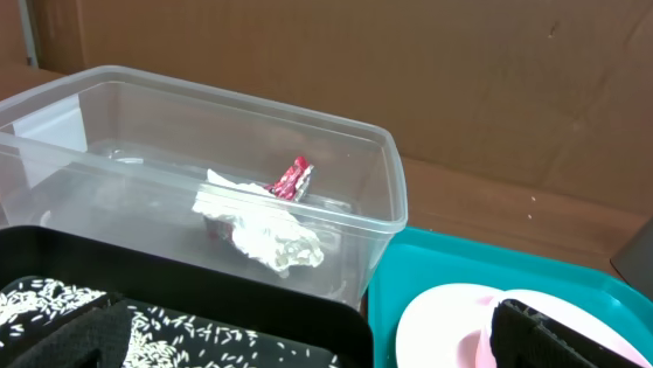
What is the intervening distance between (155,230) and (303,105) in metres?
0.384

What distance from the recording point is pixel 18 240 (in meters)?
0.257

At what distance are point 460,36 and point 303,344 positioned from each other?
457 mm

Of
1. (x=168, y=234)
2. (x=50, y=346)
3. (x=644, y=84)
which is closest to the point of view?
(x=50, y=346)

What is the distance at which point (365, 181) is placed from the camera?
416 millimetres

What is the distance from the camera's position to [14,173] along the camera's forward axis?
260mm

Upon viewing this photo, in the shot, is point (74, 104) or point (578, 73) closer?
point (74, 104)

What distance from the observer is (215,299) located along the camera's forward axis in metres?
0.269

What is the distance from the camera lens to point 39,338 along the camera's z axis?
6.6 cm

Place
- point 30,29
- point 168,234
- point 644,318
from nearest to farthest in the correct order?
point 168,234 < point 644,318 < point 30,29

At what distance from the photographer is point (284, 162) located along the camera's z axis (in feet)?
1.398

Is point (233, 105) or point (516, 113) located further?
point (516, 113)

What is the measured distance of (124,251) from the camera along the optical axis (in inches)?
10.22

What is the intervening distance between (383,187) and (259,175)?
0.532ft

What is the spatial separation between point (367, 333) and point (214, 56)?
19.82 inches

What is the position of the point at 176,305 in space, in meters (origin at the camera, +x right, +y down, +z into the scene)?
(-0.110, 0.089, 0.275)

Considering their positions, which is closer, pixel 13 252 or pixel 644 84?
pixel 13 252

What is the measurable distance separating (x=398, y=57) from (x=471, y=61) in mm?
102

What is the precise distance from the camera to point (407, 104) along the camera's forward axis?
589mm

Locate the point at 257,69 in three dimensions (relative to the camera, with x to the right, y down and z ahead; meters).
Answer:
(-0.110, -0.182, 0.597)

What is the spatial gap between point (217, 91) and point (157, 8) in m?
0.294

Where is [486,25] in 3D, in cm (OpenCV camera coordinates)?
(21.8, -21.7, 52.0)

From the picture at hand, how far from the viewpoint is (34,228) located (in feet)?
0.847
